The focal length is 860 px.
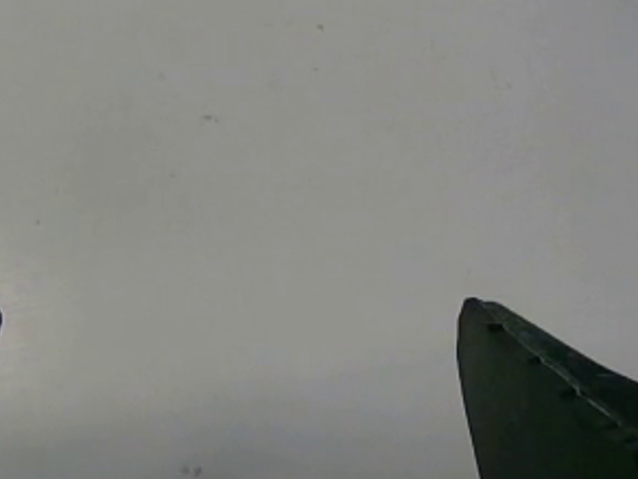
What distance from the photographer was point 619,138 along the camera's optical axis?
483mm

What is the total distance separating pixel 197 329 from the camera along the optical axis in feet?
1.25

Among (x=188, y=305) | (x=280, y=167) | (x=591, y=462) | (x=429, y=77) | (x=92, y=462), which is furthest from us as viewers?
(x=429, y=77)

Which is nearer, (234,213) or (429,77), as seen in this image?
(234,213)

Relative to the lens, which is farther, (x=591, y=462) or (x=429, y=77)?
(x=429, y=77)

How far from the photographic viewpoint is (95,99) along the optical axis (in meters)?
0.38

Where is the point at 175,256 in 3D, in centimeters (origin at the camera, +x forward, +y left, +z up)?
(38.3, 6.5, -0.8)

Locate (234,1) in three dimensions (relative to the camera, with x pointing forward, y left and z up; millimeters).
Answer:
(415, 42, 116)

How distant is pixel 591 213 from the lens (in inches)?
18.43

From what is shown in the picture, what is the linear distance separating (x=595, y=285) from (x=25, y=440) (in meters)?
0.29

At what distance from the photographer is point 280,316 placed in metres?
0.40

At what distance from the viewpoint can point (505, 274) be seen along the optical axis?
443 millimetres

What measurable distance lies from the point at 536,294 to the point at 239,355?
0.525 feet

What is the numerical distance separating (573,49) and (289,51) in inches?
6.61

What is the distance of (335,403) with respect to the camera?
39.9 centimetres

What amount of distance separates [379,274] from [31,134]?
17.4 centimetres

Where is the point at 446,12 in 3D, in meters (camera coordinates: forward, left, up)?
(0.457, -0.067, 0.121)

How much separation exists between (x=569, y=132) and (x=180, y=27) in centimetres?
21.6

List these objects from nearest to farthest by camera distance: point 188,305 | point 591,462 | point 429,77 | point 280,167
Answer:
point 591,462, point 188,305, point 280,167, point 429,77

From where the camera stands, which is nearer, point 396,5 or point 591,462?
point 591,462

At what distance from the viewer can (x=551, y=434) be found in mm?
105

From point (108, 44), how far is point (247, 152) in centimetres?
8.1

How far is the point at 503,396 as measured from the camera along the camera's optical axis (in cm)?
12.4
